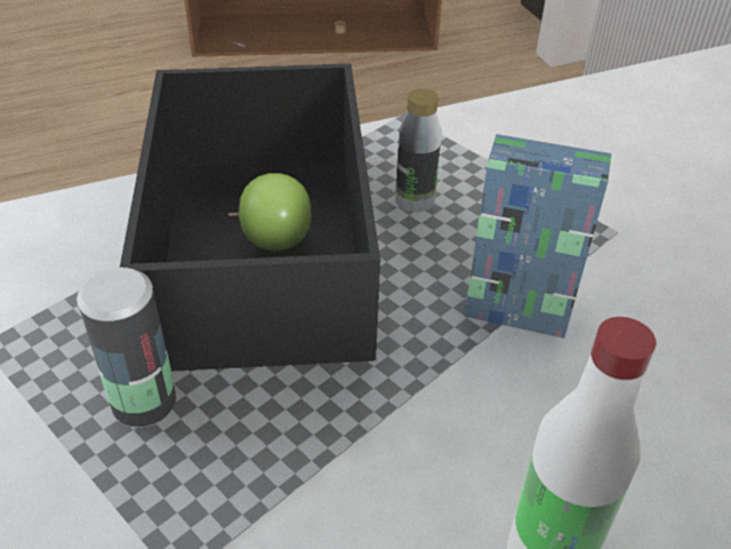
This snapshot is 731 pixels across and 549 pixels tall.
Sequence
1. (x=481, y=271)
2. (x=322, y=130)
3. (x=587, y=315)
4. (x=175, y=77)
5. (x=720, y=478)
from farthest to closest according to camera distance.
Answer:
(x=322, y=130) → (x=175, y=77) → (x=587, y=315) → (x=481, y=271) → (x=720, y=478)

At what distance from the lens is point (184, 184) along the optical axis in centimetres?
88.7

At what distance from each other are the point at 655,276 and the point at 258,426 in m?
0.41

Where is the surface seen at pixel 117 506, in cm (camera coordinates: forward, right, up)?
(60.8, -18.6, -17.3)

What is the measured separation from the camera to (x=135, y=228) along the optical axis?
0.65 meters

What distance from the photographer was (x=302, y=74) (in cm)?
84.4

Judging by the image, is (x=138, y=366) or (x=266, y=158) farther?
(x=266, y=158)

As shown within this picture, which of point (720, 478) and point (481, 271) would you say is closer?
point (720, 478)

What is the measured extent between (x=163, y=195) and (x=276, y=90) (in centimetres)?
16.4

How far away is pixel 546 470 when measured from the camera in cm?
49.2

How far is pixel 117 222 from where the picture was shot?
84.6 cm

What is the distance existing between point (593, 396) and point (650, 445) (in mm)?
245

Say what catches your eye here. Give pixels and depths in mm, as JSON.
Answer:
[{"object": "can", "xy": [128, 345], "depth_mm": 589}, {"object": "bottle", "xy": [587, 447], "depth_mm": 466}, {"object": "box", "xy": [535, 232], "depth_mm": 669}]

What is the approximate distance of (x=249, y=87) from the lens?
84.9 cm

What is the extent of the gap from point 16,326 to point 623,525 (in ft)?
1.77

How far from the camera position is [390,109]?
2424 millimetres

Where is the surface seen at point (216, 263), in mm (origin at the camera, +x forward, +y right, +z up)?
(626, -114, 8)

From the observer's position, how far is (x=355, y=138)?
750 millimetres
